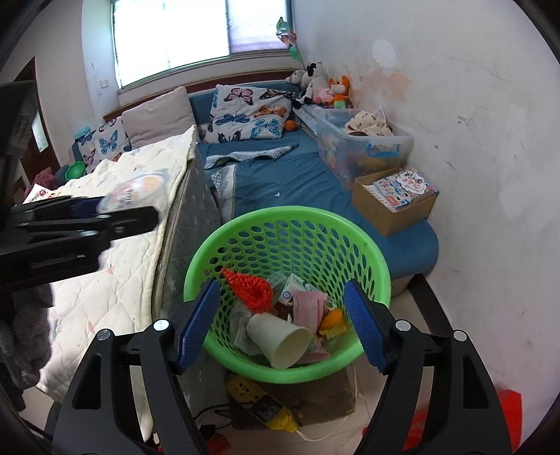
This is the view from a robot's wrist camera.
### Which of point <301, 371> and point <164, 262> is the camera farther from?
point <164, 262>

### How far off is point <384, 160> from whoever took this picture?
approximately 73.5 centimeters

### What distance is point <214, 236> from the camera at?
approximately 32.0 centimeters

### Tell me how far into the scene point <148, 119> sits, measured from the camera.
approximately 125.1 centimeters

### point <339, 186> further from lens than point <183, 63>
no

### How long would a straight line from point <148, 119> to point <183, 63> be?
approximately 105.3 centimeters

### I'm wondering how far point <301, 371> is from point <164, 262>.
approximately 21.5 centimeters

